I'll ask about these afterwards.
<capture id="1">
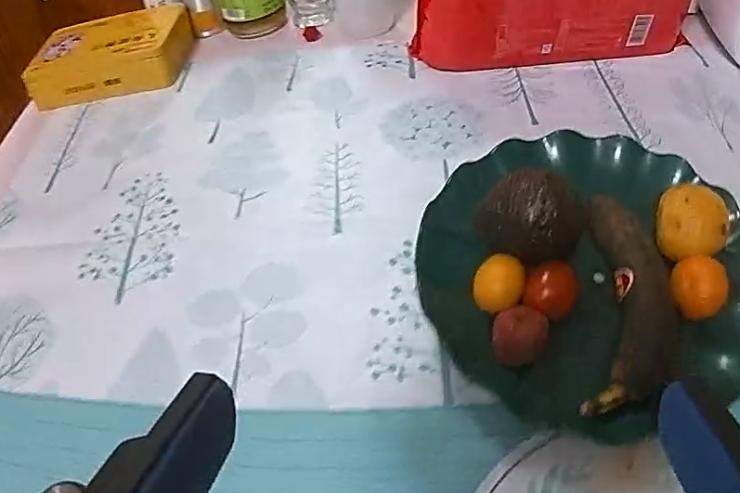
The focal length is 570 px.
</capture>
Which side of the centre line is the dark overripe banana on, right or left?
Right.
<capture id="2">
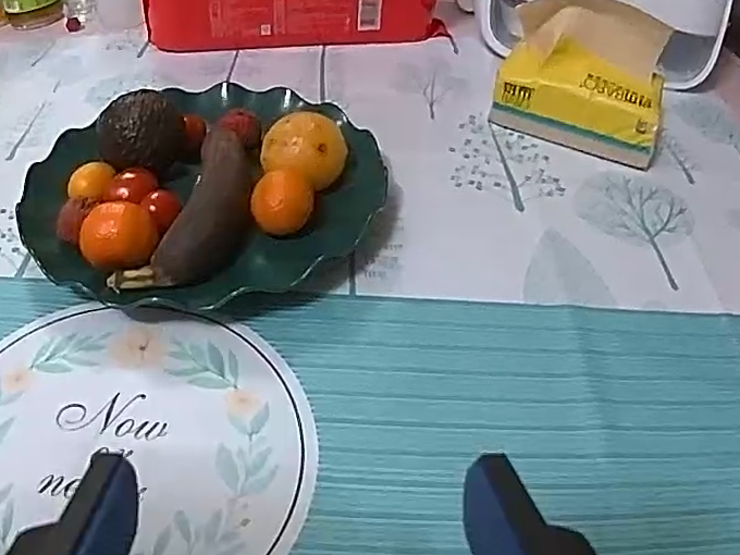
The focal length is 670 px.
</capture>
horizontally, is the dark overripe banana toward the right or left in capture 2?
Left.
